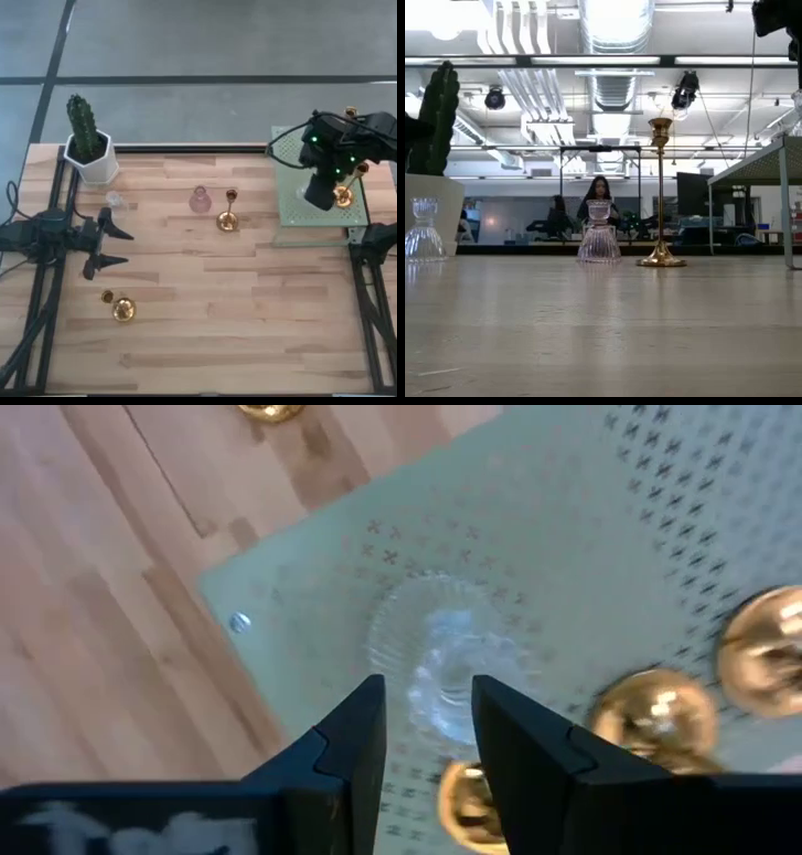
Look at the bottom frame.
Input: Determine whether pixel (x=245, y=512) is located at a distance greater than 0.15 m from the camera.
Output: Yes.
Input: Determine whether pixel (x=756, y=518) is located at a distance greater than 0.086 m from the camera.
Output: Yes.
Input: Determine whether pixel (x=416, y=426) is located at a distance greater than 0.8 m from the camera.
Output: No.
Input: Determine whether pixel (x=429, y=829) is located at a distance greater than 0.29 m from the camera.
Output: No.
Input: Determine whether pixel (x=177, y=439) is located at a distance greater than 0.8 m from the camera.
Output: No.
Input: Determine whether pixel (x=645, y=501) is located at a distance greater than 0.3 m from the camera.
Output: No.
